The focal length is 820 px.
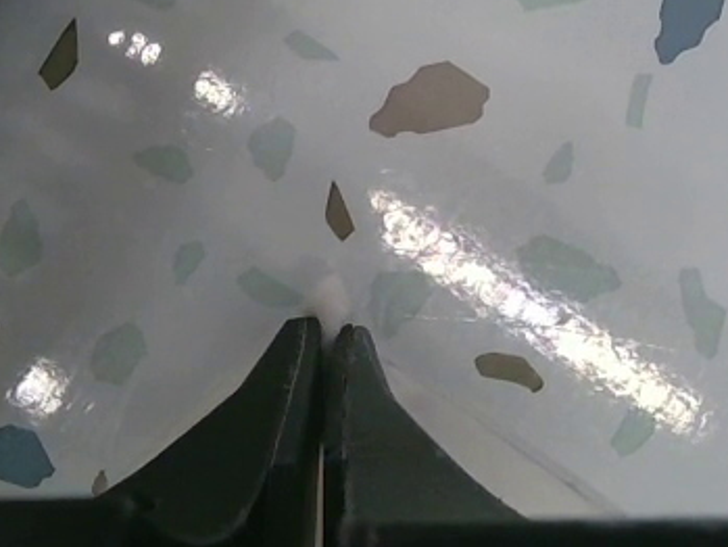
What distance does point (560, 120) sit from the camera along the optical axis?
0.153 metres

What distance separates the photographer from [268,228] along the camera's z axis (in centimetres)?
15.2

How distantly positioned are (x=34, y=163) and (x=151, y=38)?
0.102 ft

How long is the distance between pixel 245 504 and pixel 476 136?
0.096m

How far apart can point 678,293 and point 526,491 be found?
0.049m

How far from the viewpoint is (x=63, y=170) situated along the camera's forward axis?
14.8 cm

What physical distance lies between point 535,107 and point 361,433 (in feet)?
0.270

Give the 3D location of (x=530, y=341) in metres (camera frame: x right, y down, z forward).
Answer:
(0.032, 0.013, 0.159)

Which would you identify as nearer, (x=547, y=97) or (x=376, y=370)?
(x=376, y=370)

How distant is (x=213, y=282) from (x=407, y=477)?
79 mm

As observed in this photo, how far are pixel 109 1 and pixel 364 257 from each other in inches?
2.60

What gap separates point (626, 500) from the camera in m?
0.165

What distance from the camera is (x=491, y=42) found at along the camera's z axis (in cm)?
15.0

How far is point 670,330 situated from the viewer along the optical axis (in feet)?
0.527

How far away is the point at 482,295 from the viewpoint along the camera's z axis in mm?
157

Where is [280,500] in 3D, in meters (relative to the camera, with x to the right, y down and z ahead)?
(-0.008, 0.021, 0.078)

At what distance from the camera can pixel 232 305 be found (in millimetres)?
154

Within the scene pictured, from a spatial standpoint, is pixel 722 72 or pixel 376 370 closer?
pixel 376 370

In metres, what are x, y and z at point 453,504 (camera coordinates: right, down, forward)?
(0.008, 0.021, 0.076)

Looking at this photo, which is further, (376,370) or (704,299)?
(704,299)

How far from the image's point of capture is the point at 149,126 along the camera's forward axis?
14.7 centimetres
